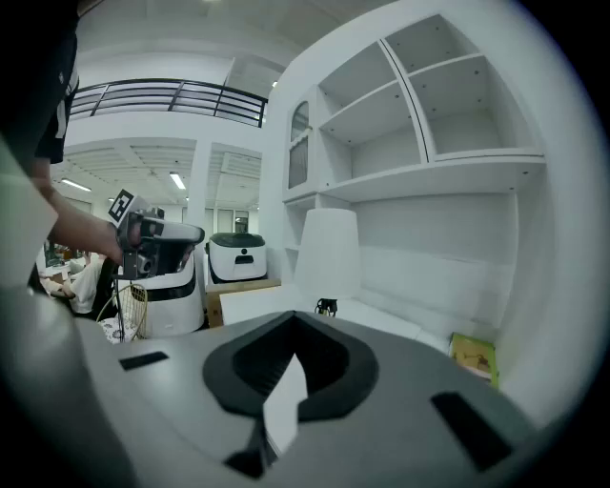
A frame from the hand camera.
Q: i need the depth for the surface at 195,215
A: Roughly 1.482 m.
Q: Distance from the surface at 420,276 to the surface at 287,126?
A: Roughly 1.072 m.
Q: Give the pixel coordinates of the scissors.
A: Not in view.
